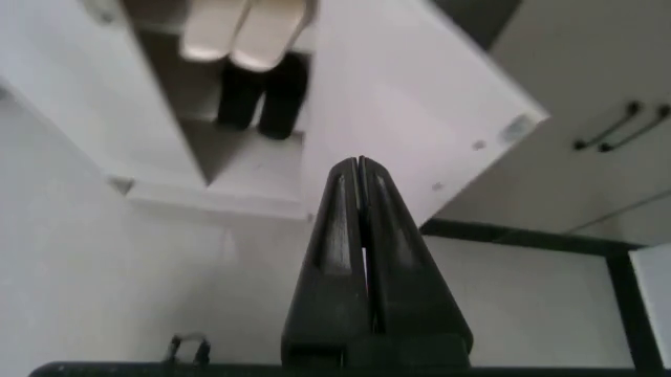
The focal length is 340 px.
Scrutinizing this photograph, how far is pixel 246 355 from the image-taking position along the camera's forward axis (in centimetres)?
84.8

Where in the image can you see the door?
[408,105]

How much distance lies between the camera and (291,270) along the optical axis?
0.945 meters

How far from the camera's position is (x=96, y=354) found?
2.624 ft
